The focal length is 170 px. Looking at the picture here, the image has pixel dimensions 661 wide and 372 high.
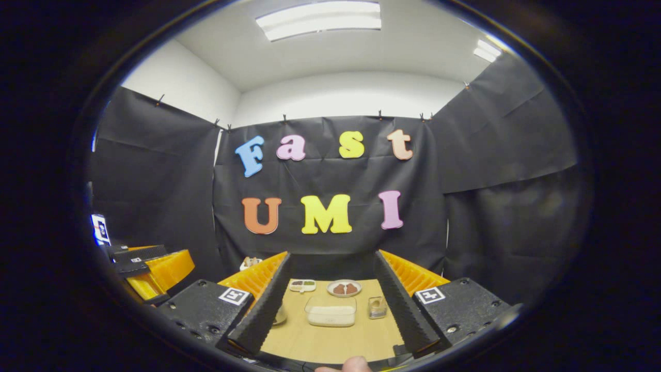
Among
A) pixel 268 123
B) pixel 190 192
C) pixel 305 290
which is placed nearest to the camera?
pixel 305 290

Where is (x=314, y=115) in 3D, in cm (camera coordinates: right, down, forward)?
(-16.0, -75.0, 136.6)

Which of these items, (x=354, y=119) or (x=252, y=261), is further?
(x=354, y=119)

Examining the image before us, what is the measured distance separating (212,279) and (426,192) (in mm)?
1878

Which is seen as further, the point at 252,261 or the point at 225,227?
the point at 225,227

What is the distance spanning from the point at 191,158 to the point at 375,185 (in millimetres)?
1488

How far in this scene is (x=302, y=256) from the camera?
1.093 meters

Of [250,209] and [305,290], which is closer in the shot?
[305,290]

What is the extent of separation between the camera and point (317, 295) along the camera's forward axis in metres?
0.751

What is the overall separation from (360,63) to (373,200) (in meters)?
2.388

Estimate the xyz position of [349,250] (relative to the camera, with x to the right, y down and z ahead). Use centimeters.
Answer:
(12.5, 49.2, 108.9)

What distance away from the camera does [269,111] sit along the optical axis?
1.841 meters

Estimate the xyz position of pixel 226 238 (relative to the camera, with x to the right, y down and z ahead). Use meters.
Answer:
(-0.819, 0.437, 1.051)

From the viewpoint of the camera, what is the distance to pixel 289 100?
6.108 feet

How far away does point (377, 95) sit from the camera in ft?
5.827

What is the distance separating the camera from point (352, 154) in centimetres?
125.3

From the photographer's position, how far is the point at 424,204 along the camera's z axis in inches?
43.92

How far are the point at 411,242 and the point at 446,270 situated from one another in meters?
0.438

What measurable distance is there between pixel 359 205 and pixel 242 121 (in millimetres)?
1968

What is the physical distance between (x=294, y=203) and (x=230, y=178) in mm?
577

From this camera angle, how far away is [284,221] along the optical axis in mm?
1155

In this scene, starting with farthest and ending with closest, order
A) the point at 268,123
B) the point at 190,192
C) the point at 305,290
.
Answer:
the point at 268,123 → the point at 190,192 → the point at 305,290

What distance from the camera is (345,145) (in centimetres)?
126.9
